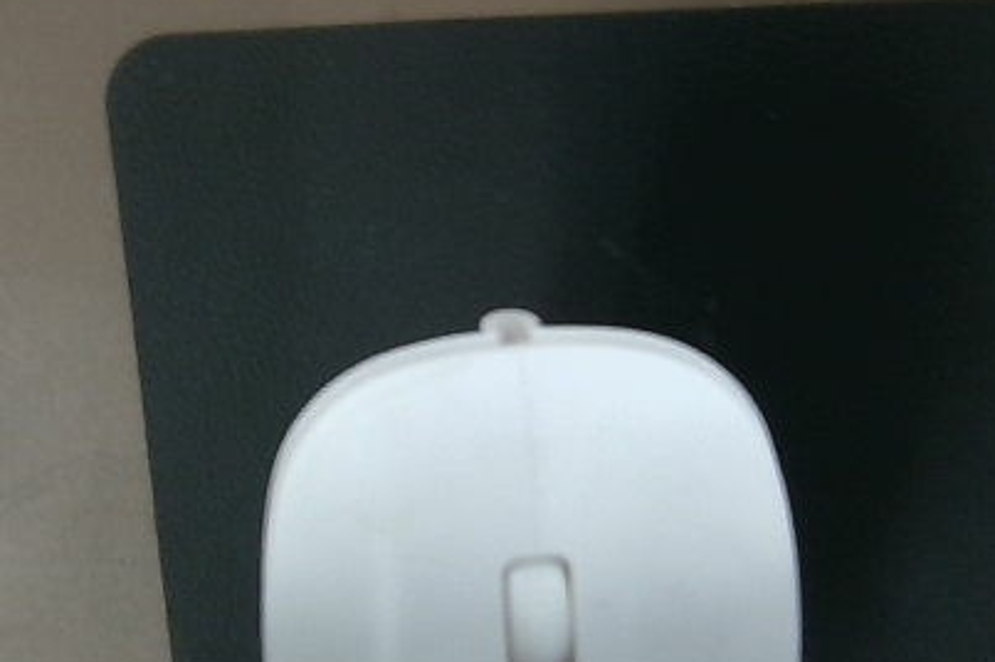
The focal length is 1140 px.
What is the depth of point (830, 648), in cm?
21.7
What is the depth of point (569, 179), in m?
0.19
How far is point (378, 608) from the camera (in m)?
0.13
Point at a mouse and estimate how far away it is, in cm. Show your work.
Location: (529, 596)
Opposite edges: (262, 631), (798, 631)
Span in pixels = 798 − 262 = 536 px
Actual span ≈ 6.3 cm
Depth = focal length × actual span / span in pixels = 1140 × 6.3 / 536 = 13.4 cm
